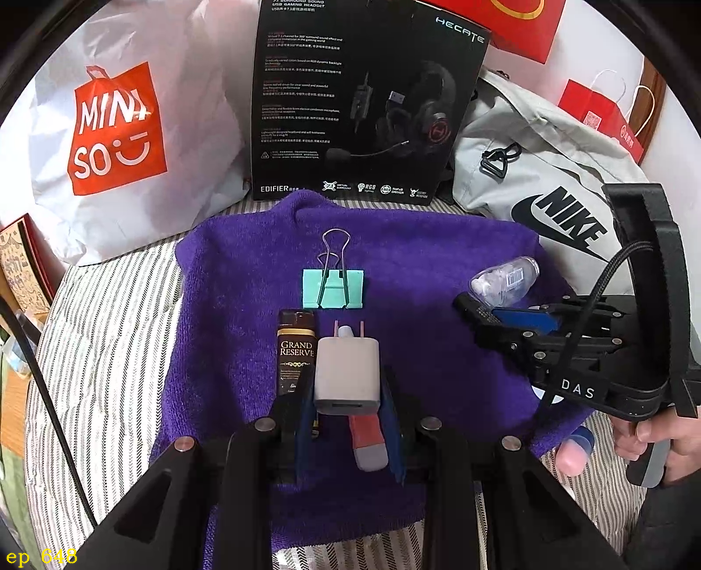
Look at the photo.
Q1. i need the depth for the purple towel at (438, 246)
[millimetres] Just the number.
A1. 236

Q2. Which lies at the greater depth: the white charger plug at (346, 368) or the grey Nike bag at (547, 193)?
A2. grey Nike bag

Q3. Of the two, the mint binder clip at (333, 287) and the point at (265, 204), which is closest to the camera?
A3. mint binder clip at (333, 287)

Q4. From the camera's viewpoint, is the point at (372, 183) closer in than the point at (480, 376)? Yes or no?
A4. No.

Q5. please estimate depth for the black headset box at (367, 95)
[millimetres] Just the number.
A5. 185

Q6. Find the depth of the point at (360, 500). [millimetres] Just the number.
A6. 116

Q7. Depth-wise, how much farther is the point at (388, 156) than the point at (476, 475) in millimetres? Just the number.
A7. 180

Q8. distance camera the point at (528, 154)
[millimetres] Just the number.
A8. 225

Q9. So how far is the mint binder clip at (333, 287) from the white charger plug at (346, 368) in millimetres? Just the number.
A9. 85

